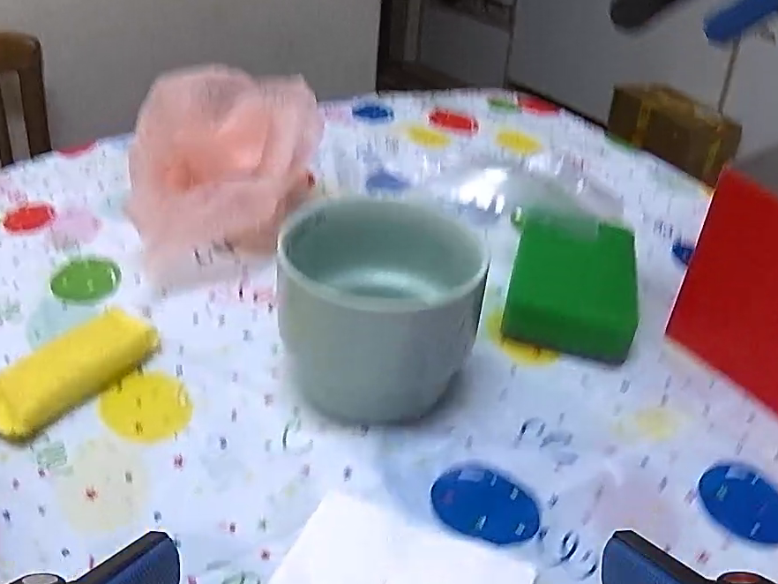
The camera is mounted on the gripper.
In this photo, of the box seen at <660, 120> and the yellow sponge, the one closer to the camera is the yellow sponge.
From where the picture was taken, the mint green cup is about 0.315 m away.
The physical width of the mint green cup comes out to 0.079 m.
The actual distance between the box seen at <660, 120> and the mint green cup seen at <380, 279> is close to 1.791 m.
